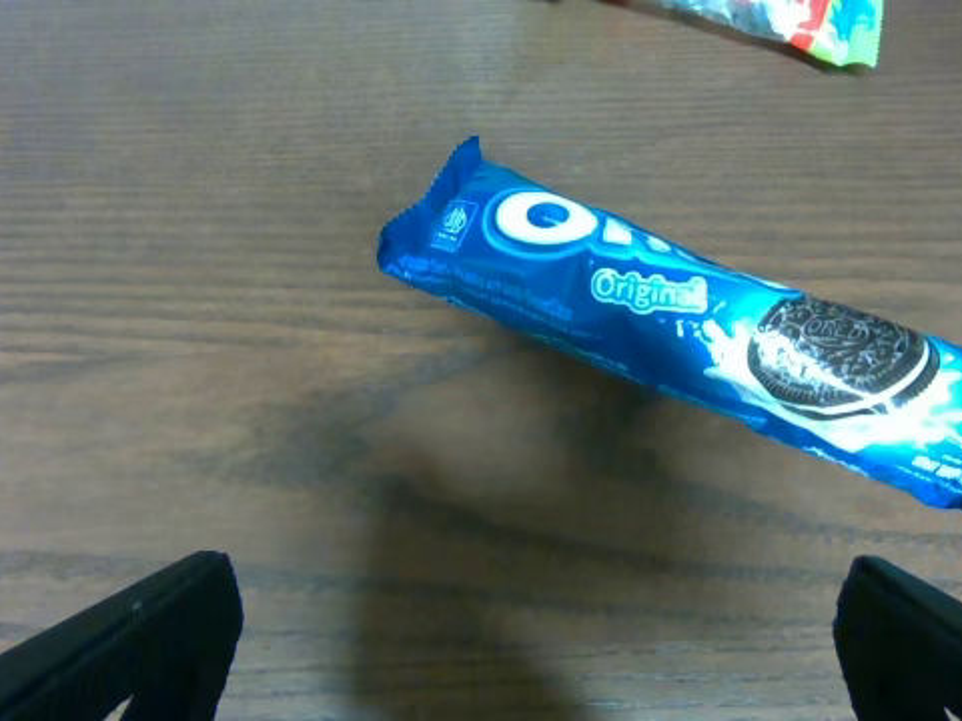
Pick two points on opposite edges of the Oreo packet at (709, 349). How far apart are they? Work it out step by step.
Actual span ~ 3.7 cm
Edge pixels: (689, 399), (742, 275)
Apparent span = sqrt((742 - 689)**2 + (399 - 275)**2) = 135 px
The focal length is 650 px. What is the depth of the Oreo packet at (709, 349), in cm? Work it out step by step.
Depth = focal length * actual span / apparent span = 650 * 3.7 / 135 = 17.8 cm
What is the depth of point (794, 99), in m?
0.253
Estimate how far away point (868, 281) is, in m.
0.223
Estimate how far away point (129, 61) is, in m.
0.265
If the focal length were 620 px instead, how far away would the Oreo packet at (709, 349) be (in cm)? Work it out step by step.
Depth = focal length * actual span / apparent span = 620 * 3.7 / 135 = 17.0 cm
